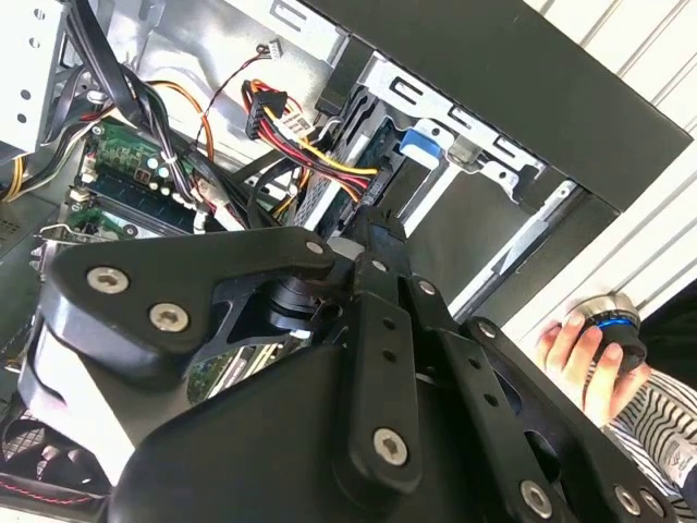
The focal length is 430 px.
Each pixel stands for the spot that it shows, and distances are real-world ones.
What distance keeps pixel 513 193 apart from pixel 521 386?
0.354ft

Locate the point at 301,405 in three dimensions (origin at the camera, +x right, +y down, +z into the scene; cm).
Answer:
(-0.7, 2.4, 7.1)

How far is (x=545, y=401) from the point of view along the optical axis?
9.8 cm

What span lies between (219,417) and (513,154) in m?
0.149

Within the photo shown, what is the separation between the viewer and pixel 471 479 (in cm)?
7.1

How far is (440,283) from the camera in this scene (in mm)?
276

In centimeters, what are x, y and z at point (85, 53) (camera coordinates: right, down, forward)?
(-11.4, -9.0, 18.6)

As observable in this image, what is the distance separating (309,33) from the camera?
0.470 feet

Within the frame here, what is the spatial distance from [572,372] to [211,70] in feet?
1.321

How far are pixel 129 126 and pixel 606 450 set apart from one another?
0.344 m

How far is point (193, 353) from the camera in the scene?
2.71 inches

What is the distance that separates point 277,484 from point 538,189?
0.160 metres

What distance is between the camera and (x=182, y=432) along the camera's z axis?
5.8cm

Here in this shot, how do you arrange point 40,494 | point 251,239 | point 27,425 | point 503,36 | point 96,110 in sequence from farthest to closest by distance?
point 27,425
point 40,494
point 96,110
point 503,36
point 251,239

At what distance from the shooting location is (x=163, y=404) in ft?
0.221

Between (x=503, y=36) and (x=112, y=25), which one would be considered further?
(x=112, y=25)

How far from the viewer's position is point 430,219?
331 mm

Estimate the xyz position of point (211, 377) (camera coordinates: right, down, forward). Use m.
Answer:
(-0.119, 0.105, 0.383)

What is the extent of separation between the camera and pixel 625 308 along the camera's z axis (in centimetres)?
42.1

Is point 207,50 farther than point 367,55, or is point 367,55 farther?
point 207,50

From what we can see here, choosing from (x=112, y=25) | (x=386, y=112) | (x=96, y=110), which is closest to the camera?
(x=386, y=112)

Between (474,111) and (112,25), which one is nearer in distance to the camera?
(474,111)

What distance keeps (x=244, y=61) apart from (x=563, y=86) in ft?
0.746
